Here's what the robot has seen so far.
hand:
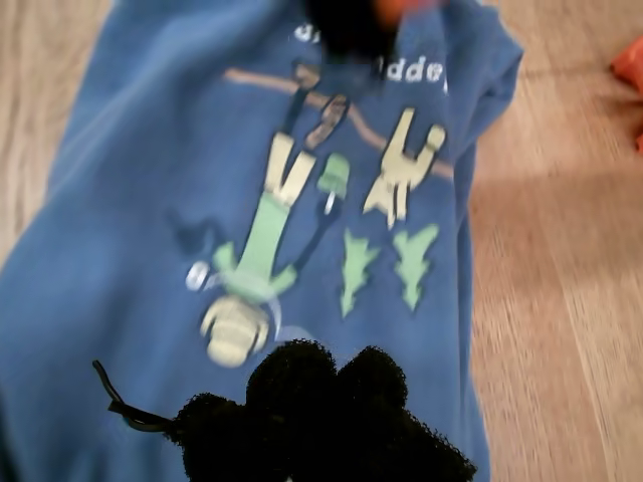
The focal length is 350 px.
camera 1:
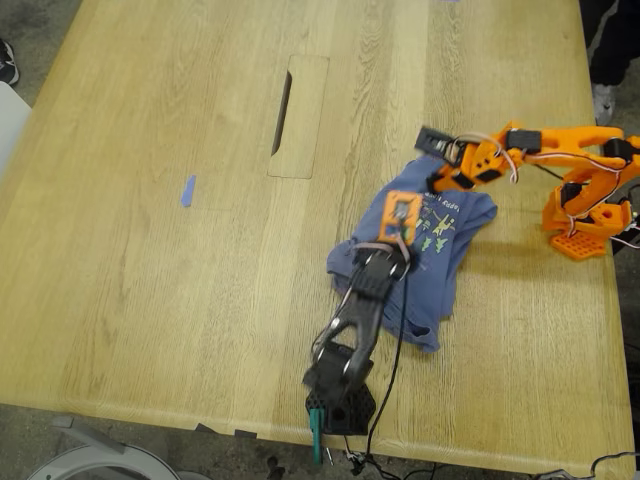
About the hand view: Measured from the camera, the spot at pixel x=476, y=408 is 17.6 centimetres away.
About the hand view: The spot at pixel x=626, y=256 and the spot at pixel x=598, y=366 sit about 6.9 centimetres from each other.
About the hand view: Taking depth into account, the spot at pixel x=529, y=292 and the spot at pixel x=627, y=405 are 8.2 centimetres apart.
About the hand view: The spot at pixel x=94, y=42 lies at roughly 18.6 centimetres from the camera.
